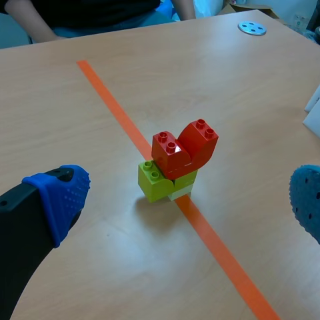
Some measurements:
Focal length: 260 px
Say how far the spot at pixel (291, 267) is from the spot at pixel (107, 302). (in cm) Straight-line distance, the spot at pixel (291, 267) to the spot at pixel (107, 302): 20.6 centimetres.
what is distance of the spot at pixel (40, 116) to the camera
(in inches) The spot at pixel (40, 116) sits 16.2 inches from the camera.
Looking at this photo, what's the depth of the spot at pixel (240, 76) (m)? The estimated depth of the spot at pixel (240, 76) from the camera is 0.543 metres.
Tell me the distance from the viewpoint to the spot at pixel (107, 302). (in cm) In camera coordinates, the spot at pixel (107, 302) has a depth of 25.3 centimetres.
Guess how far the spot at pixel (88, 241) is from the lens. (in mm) The spot at pixel (88, 241) has a depth from the camera of 291 millimetres.
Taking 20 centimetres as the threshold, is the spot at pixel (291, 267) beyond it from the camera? yep
